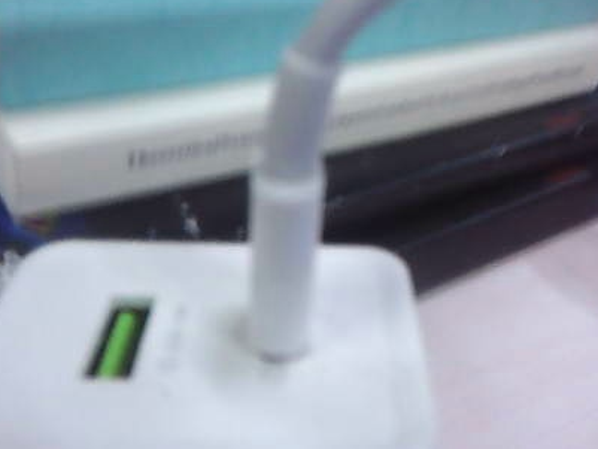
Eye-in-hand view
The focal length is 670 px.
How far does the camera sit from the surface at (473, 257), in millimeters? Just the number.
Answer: 259
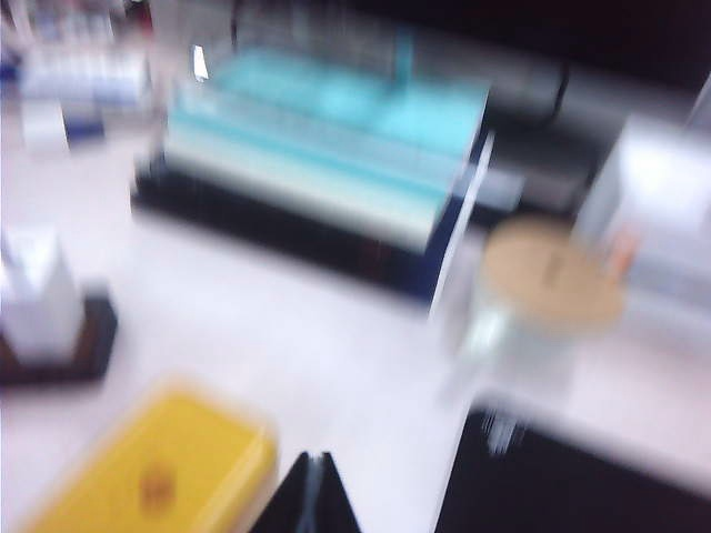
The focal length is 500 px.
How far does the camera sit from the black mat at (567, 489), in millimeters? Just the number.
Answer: 335
